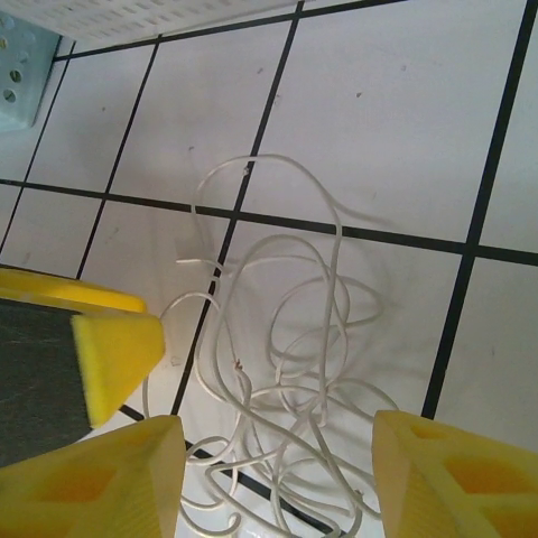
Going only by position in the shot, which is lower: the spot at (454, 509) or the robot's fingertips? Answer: the spot at (454, 509)
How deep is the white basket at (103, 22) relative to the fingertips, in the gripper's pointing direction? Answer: ~0.214 metres
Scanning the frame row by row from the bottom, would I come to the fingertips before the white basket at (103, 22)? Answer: yes
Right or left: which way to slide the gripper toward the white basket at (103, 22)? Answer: left
